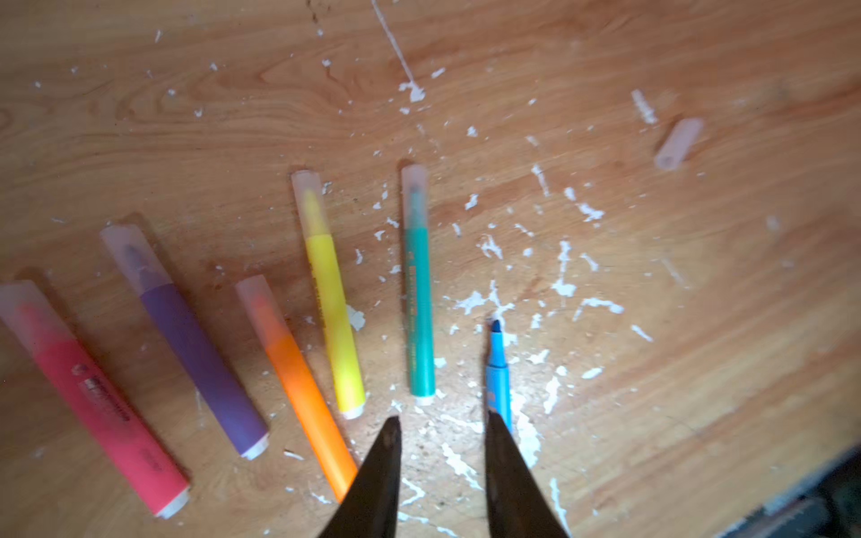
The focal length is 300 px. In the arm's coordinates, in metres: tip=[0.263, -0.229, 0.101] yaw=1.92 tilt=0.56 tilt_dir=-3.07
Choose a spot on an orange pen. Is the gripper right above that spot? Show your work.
Orange pen: at (255, 294)
Spot straight below the gripper: (412, 361)
Offset right in the picture: about -0.085 m
Offset up in the picture: about 0.038 m
Picture right, in the arm's axes = (cos(yaw), sin(yaw)) = (cos(1.92), sin(1.92)) = (-0.342, 0.940)
Picture up, in the arm's axes = (-sin(yaw), cos(yaw)) = (-0.940, -0.342)
Move = offset right * picture right + offset up * picture up = -0.085 * (-0.342, 0.940) + 0.038 * (-0.940, -0.342) = (-0.007, -0.093) m
New position = tip + move = (0.263, -0.229) + (-0.007, -0.093) = (0.256, -0.322) m
Distance to move = sqrt((-0.007)^2 + (-0.093)^2) = 0.093 m
Lined up (within 0.02 m)? 0.093 >= 0.02, so no
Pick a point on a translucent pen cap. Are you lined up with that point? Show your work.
Translucent pen cap: at (139, 264)
Spot straight below the gripper: (412, 361)
Offset right in the picture: about -0.140 m
Offset up in the picture: about 0.053 m
Picture right, in the arm's axes = (cos(yaw), sin(yaw)) = (cos(1.92), sin(1.92)) = (-0.342, 0.940)
Picture up, in the arm's axes = (-sin(yaw), cos(yaw)) = (-0.940, -0.342)
Move = offset right * picture right + offset up * picture up = -0.140 * (-0.342, 0.940) + 0.053 * (-0.940, -0.342) = (-0.002, -0.150) m
New position = tip + move = (0.263, -0.229) + (-0.002, -0.150) = (0.261, -0.379) m
Distance to move = sqrt((-0.002)^2 + (-0.150)^2) = 0.150 m
Lined up (within 0.02 m)? 0.150 >= 0.02, so no
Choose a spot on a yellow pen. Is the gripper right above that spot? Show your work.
Yellow pen: at (306, 180)
Spot straight below the gripper: (412, 361)
Offset right in the picture: about -0.061 m
Offset up in the picture: about 0.099 m
Picture right, in the arm's axes = (cos(yaw), sin(yaw)) = (cos(1.92), sin(1.92)) = (-0.342, 0.940)
Picture up, in the arm's axes = (-sin(yaw), cos(yaw)) = (-0.940, -0.342)
Move = offset right * picture right + offset up * picture up = -0.061 * (-0.342, 0.940) + 0.099 * (-0.940, -0.342) = (-0.072, -0.091) m
New position = tip + move = (0.263, -0.229) + (-0.072, -0.091) = (0.191, -0.320) m
Distance to move = sqrt((-0.072)^2 + (-0.091)^2) = 0.116 m
Lined up (within 0.02 m)? 0.116 >= 0.02, so no
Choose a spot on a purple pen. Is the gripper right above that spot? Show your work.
Purple pen: at (231, 406)
Spot straight below the gripper: (412, 361)
Offset right in the picture: about -0.095 m
Offset up in the picture: about -0.016 m
Picture right, in the arm's axes = (cos(yaw), sin(yaw)) = (cos(1.92), sin(1.92)) = (-0.342, 0.940)
Picture up, in the arm's axes = (-sin(yaw), cos(yaw)) = (-0.940, -0.342)
Move = offset right * picture right + offset up * picture up = -0.095 * (-0.342, 0.940) + (-0.016) * (-0.940, -0.342) = (0.048, -0.084) m
New position = tip + move = (0.263, -0.229) + (0.048, -0.084) = (0.311, -0.313) m
Distance to move = sqrt(0.048^2 + (-0.084)^2) = 0.097 m
Lined up (within 0.02 m)? 0.097 >= 0.02, so no
